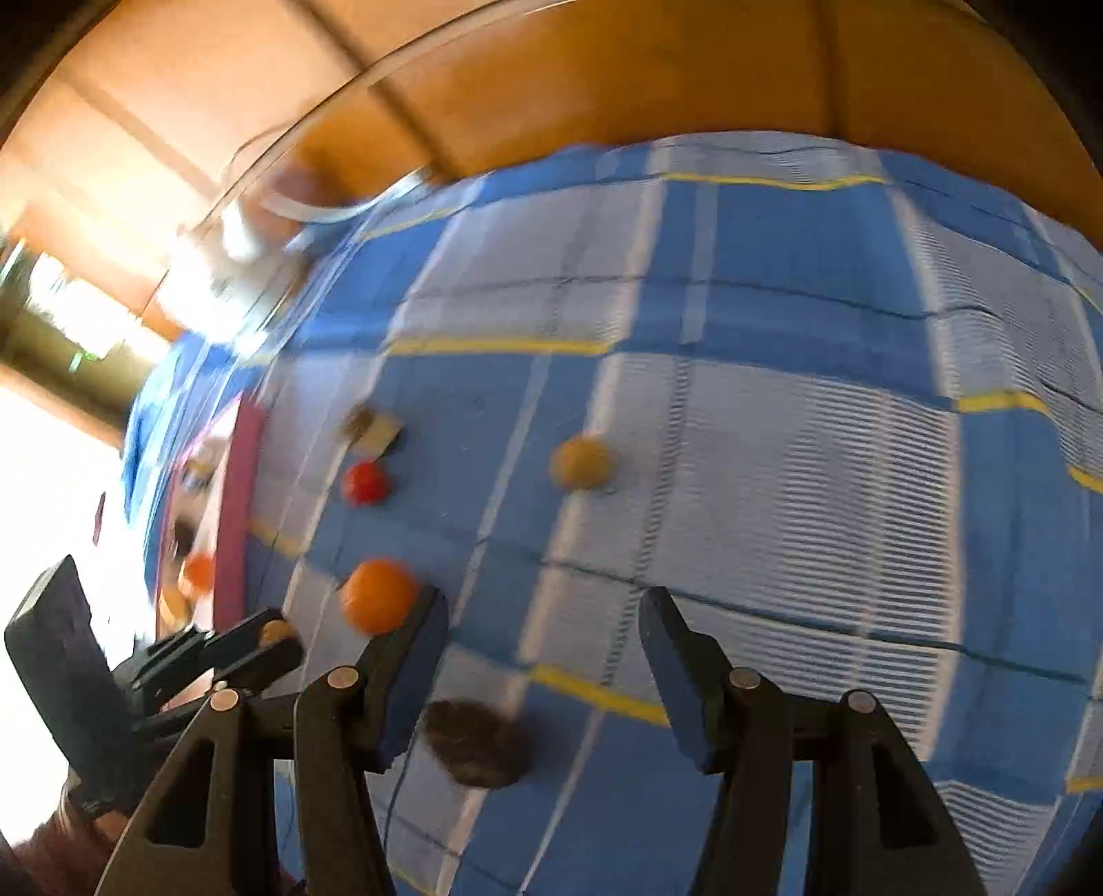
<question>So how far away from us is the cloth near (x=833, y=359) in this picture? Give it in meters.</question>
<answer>That's 0.153 meters.</answer>
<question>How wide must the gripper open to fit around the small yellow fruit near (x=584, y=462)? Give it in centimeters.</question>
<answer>Somewhere near 2.6 centimeters.</answer>
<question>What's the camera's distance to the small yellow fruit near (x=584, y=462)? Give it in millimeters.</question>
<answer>171 millimeters.</answer>
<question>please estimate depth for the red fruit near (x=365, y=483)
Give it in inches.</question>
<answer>Close to 8.6 inches.</answer>
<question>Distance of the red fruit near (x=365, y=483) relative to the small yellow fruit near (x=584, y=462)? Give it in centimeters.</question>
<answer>Just about 12.3 centimeters.</answer>
